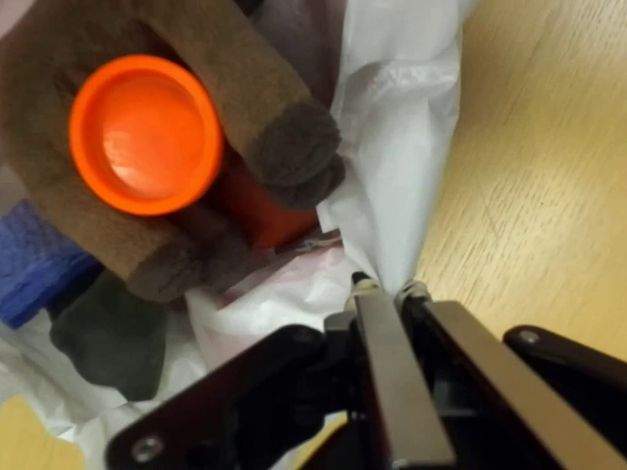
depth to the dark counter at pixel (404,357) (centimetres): Dark counter not found.
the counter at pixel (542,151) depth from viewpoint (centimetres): 26.6
